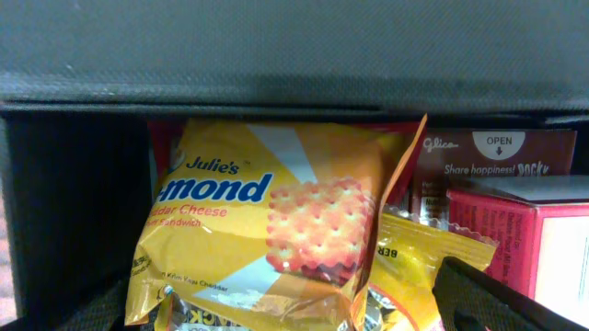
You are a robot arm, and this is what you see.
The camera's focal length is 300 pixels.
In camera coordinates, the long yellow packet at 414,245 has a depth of 9 cm.
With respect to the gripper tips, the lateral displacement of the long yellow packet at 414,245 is 4 cm right.
